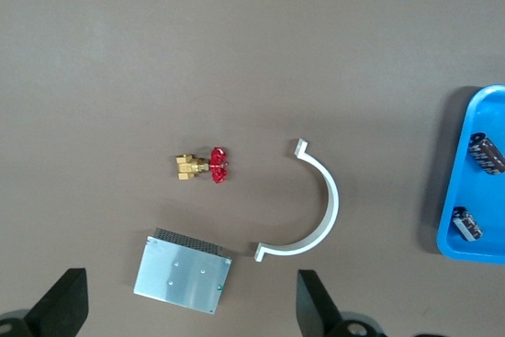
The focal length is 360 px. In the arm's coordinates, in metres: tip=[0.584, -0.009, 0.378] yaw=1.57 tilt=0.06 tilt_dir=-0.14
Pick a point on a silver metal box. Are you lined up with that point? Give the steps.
Silver metal box: pixel (184, 269)
Where the gripper would land: (208, 163)
Gap right in the picture ≈ -0.042 m
Gap up in the picture ≈ -0.164 m
Picture right, in the arm's axes = (cos(yaw), sin(yaw)) = (cos(1.57), sin(1.57)) = (0.001, 1.000)
Picture up, in the arm's axes = (-sin(yaw), cos(yaw)) = (-1.000, 0.001)
Move = gap right * picture right + gap up * picture up = -0.042 * (0.001, 1.000) + (-0.164) * (-1.000, 0.001) = (0.164, -0.042) m
Goal = tip + move = (0.584, -0.009) + (0.164, -0.042) = (0.748, -0.051) m
Length of the move = sqrt(0.164^2 + (-0.042)^2) = 0.169 m
Lined up (within 0.02 m)? 0.169 >= 0.02, so no
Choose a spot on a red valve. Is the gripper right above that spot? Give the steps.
Red valve: pixel (218, 162)
Where the gripper would land: (208, 163)
Gap right in the picture ≈ 0.013 m
Gap up in the picture ≈ 0.001 m
Picture right, in the arm's axes = (cos(yaw), sin(yaw)) = (cos(1.57), sin(1.57)) = (0.001, 1.000)
Picture up, in the arm's axes = (-sin(yaw), cos(yaw)) = (-1.000, 0.001)
Move = gap right * picture right + gap up * picture up = 0.013 * (0.001, 1.000) + 0.001 * (-1.000, 0.001) = (-0.001, 0.013) m
Goal = tip + move = (0.584, -0.009) + (-0.001, 0.013) = (0.583, 0.004) m
Length of the move = sqrt((-0.001)^2 + 0.013^2) = 0.013 m
Lined up (within 0.02 m)? 0.013 < 0.02, so yes
